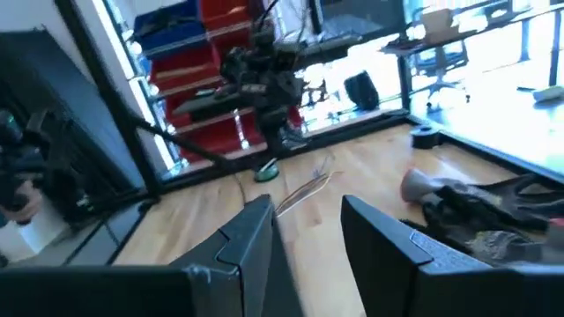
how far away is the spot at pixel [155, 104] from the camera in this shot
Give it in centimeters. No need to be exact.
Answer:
~236 centimeters.
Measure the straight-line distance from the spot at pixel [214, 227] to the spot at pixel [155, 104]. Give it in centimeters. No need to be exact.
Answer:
~212 centimeters.
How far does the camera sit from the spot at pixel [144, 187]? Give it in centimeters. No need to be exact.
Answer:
~81 centimeters.
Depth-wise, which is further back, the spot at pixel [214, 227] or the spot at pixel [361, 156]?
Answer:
The spot at pixel [361, 156].
